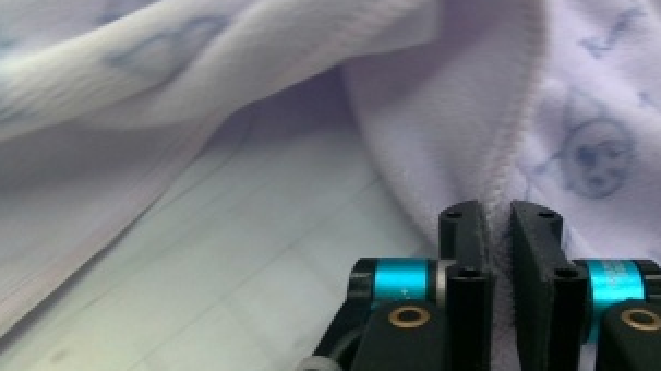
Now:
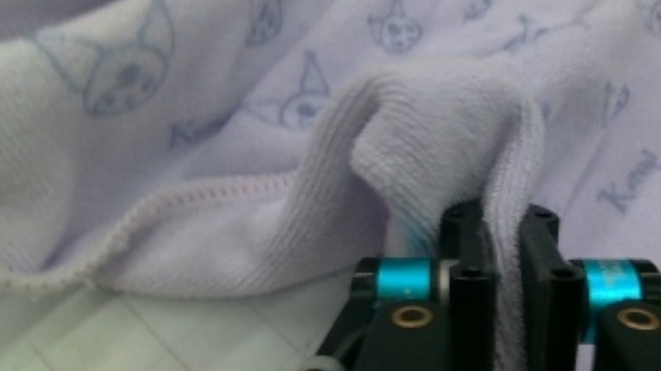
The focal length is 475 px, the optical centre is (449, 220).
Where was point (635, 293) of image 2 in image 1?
on the gripper
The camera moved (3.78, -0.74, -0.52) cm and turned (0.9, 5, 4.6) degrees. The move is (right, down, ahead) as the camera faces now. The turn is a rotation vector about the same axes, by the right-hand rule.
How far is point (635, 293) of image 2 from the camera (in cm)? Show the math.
Same point in image 1: it moves with the camera, so can't triangulate
Estimated depth ≈ 7.8 cm
